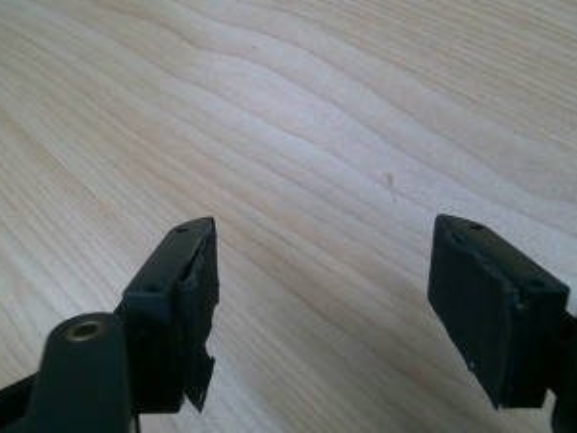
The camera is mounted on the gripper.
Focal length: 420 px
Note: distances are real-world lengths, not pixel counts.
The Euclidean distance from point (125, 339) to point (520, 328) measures 6.3 centimeters.
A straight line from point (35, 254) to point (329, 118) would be 11.4 centimeters long.
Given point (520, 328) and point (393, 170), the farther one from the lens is point (393, 170).
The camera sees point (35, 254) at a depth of 14.6 centimeters.
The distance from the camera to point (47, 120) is 16.7 centimeters.
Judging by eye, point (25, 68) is 17.9 centimeters from the camera.
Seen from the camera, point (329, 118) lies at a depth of 14.6 centimeters.
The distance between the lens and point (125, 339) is 6.7 centimeters.
